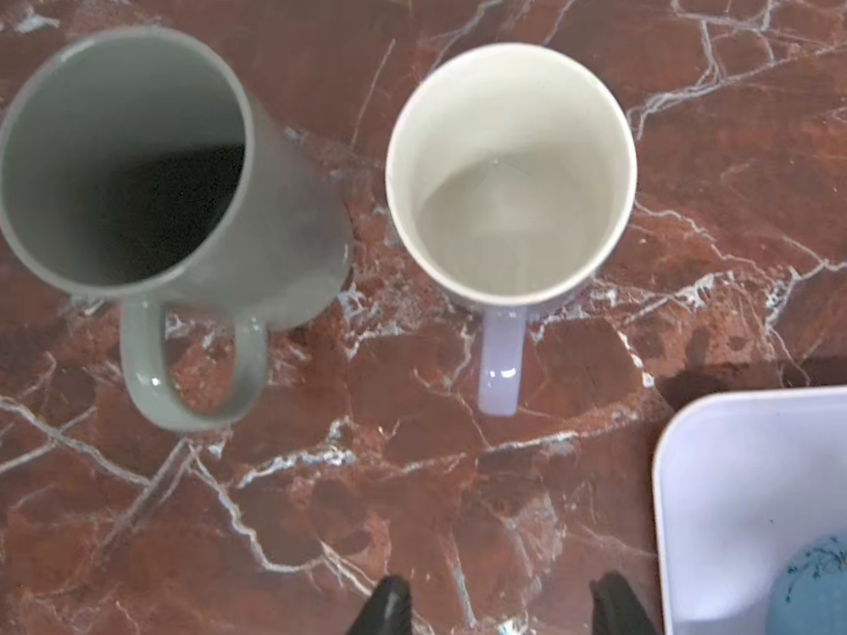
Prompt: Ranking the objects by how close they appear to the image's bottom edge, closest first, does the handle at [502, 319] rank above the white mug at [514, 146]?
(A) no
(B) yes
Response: (B)

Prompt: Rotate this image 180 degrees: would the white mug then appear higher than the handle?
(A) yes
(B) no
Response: (B)

